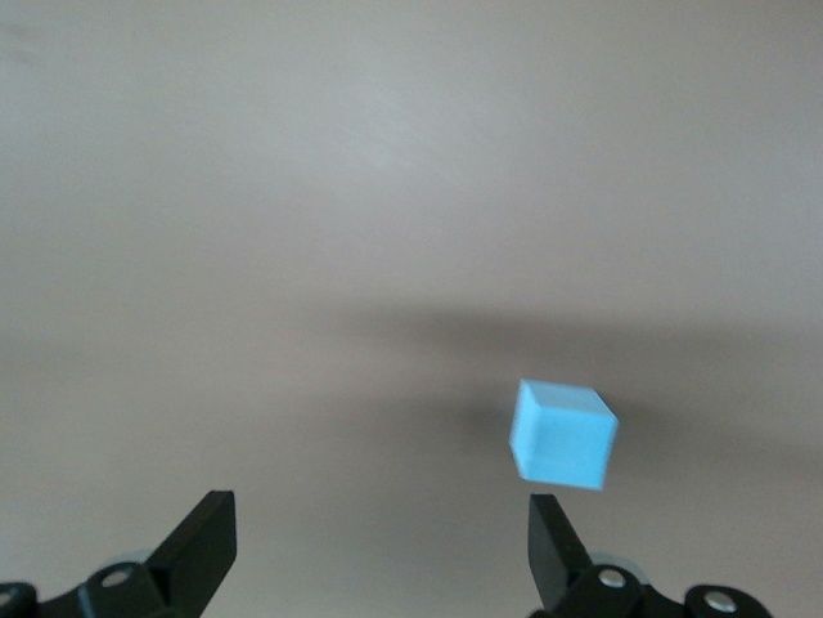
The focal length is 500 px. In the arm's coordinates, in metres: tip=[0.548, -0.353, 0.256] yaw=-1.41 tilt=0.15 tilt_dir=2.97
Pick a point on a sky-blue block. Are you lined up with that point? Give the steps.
Sky-blue block: at (563, 428)
Spot straight below the gripper: (418, 319)
Offset right in the picture ≈ 0.113 m
Offset up in the picture ≈ -0.075 m
Picture right, in the arm's axes = (cos(yaw), sin(yaw)) = (cos(-1.41), sin(-1.41)) = (0.160, -0.987)
Picture up, in the arm's axes = (-sin(yaw), cos(yaw)) = (0.987, 0.160)
Move = offset right · picture right + offset up · picture up = 0.113 · (0.160, -0.987) + (-0.075) · (0.987, 0.160) = (-0.056, -0.124) m
New position = tip + move = (0.548, -0.353) + (-0.056, -0.124) = (0.492, -0.477) m
Length of the move = √((-0.056)² + (-0.124)²) = 0.136 m
Lined up (within 0.02 m)? 0.136 ≥ 0.02, so no
